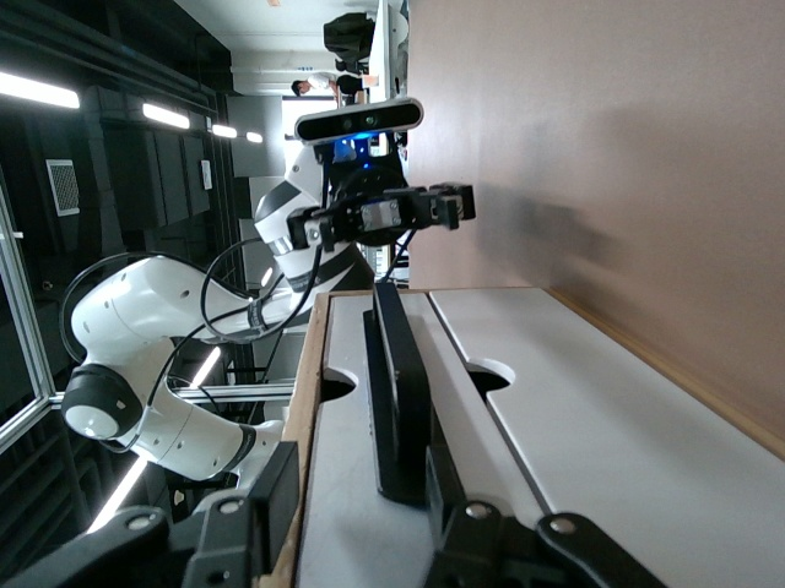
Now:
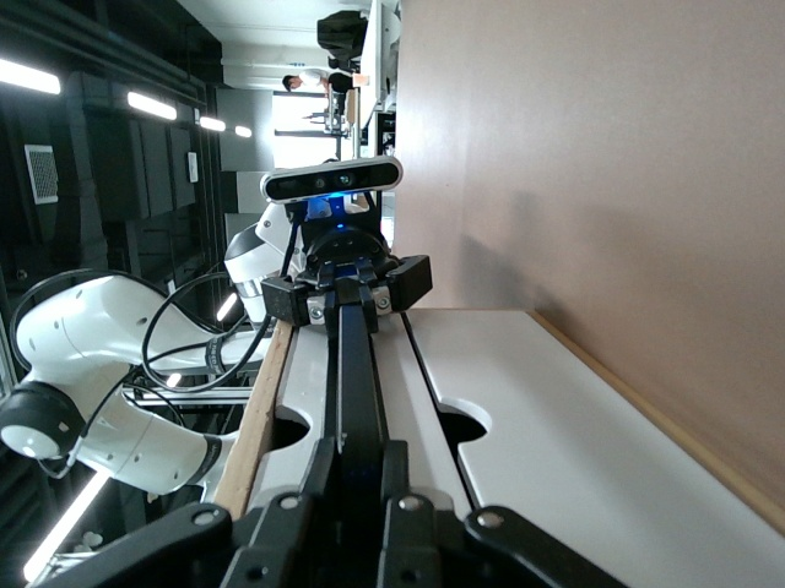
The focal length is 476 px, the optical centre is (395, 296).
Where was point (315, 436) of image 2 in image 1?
[361, 389]
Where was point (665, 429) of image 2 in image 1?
[670, 376]
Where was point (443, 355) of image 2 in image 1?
[467, 324]
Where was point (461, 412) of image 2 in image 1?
[488, 370]
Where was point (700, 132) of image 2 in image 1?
[693, 110]
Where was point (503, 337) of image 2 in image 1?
[521, 309]
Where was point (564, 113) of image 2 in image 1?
[571, 101]
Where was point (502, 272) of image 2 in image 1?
[518, 255]
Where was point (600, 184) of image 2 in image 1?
[606, 164]
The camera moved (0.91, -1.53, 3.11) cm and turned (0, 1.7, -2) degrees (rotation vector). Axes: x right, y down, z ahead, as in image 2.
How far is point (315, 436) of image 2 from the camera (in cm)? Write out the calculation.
In image 1: (361, 389)
Lens distortion: small
With the camera's turn undone = (361, 389) rotated by (0, -1.7, 2) degrees = (344, 388)
Disparity in y = 388 - 436 = -48 px
Pixels from centre = 388 - 296 = 92 px
Depth = (focal length * move down - pixels from centre * move ahead) / disparity = (476 * (-1.53) - 92 * 3.11) / (-48) = (-728.28 - 286.12) / (-48) = -1014.4 / (-48) = 21.1 cm
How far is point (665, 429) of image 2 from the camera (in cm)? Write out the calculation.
In image 1: (670, 376)
Lens distortion: small
With the camera's turn undone = (670, 376) rotated by (0, -1.7, 2) degrees = (649, 384)
Disparity in y = 384 - 429 = -45 px
Pixels from centre = 384 - 296 = 88 px
Depth = (focal length * move down - pixels from centre * move ahead) / disparity = (476 * (-1.53) - 88 * 3.11) / (-45) = (-728.28 - 273.68) / (-45) = -1001.96 / (-45) = 22.3 cm
